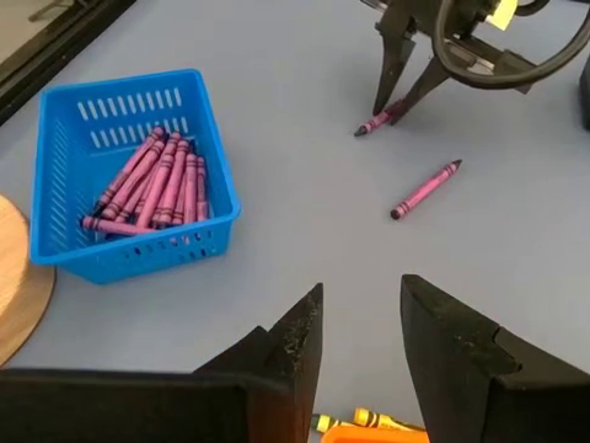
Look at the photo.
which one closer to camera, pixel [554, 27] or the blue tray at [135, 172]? The blue tray at [135, 172].
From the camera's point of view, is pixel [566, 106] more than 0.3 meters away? Yes.
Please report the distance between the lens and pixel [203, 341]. 24.7 centimeters.
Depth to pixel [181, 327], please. 25.2 centimeters.
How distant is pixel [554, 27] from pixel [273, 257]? 48.5 centimeters.
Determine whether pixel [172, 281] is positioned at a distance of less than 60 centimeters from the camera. Yes.
